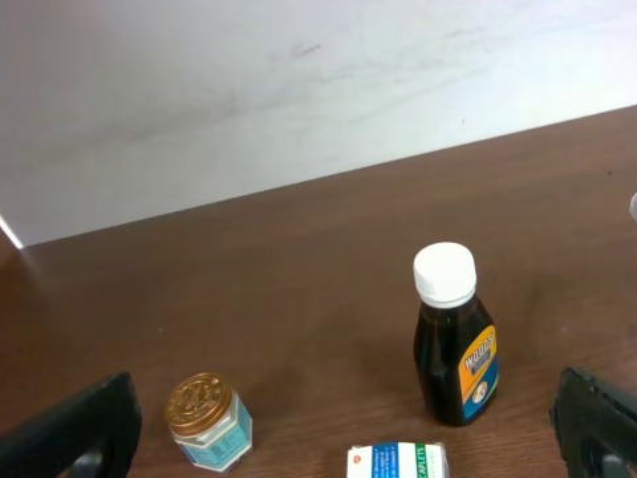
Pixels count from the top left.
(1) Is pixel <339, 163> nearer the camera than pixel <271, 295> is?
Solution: No.
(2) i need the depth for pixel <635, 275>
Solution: 31.1 cm.
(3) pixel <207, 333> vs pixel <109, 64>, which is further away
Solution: Pixel <109, 64>.
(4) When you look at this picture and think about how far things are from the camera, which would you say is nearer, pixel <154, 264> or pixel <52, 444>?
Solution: Pixel <52, 444>.
